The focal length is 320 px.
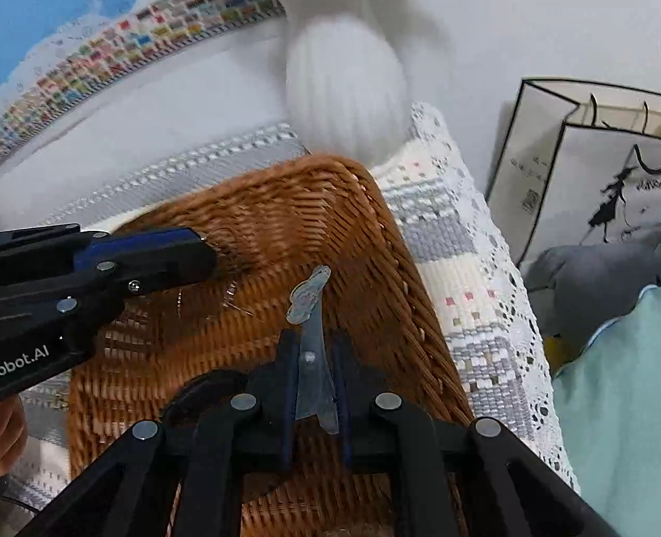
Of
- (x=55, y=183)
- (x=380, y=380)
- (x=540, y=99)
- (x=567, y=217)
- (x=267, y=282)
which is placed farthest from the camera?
(x=55, y=183)

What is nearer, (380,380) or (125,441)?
(125,441)

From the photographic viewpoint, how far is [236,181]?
185 mm

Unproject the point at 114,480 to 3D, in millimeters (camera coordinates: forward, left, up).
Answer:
(50, 49, -50)

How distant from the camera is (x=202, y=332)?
0.196 m

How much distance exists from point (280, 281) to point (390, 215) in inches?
3.50

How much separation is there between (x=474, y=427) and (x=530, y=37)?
1.184 feet

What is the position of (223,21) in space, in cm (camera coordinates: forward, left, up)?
(21.4, 9.3, 21.9)

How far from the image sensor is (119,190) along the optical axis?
314 millimetres

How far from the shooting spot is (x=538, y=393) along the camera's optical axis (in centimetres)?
14.6

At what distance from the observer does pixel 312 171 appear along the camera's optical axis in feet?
0.601

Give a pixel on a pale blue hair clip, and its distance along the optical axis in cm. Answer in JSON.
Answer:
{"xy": [310, 322], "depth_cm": 13.5}

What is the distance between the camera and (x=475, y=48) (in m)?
0.244

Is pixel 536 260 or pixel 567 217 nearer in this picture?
pixel 567 217

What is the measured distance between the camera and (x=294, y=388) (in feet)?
0.293

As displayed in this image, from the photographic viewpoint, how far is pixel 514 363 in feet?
0.524

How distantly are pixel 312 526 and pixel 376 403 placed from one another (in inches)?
3.95

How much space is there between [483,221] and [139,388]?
0.851ft
